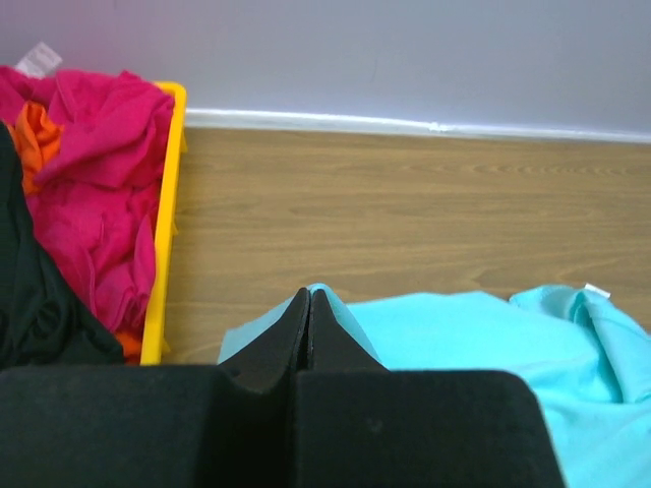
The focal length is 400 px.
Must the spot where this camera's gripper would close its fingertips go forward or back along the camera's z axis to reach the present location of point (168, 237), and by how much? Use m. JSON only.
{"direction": "forward", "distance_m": 0.192}

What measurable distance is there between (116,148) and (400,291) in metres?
0.31

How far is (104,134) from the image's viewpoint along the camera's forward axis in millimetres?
370

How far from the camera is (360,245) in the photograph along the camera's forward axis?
43.8 cm

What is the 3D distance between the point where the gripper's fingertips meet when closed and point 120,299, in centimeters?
19.5

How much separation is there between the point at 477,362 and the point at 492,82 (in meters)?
0.39

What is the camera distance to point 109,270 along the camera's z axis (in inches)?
12.76

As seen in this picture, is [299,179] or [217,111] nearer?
[299,179]

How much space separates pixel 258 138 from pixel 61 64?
243 mm

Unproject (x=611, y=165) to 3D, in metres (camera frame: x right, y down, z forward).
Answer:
(0.417, -0.123, 0.578)

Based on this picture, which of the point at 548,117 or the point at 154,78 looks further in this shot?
the point at 548,117

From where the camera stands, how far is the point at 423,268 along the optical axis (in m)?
0.43

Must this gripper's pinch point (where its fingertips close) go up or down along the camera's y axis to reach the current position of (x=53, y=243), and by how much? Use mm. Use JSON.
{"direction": "up", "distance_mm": 23}

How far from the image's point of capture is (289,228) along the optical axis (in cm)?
44.0

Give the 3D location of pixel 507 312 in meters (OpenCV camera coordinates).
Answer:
(0.173, 0.062, 0.383)

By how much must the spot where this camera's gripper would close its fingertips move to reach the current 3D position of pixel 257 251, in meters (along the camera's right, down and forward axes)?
(-0.067, -0.016, 0.268)

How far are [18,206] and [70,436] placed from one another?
0.34 meters

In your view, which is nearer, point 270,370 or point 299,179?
point 270,370

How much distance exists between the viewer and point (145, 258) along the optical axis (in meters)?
0.31

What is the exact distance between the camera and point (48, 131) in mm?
350

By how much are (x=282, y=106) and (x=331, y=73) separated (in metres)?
0.08

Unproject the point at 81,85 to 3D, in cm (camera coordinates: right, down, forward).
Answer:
(-26.8, -17.8, 42.9)

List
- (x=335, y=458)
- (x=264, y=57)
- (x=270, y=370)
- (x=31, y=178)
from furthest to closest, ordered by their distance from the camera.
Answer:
(x=264, y=57) > (x=31, y=178) > (x=270, y=370) > (x=335, y=458)

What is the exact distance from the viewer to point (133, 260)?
32.1 cm

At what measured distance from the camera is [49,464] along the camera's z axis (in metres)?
0.03

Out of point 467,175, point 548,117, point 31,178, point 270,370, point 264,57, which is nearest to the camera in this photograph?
point 270,370

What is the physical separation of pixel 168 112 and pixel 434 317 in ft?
1.14
